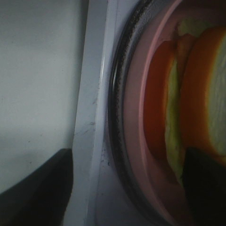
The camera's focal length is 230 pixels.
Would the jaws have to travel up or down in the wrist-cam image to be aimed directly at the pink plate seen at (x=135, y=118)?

up

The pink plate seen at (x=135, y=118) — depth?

approximately 14.4 cm

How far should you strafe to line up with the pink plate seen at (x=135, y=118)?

0.5 cm right

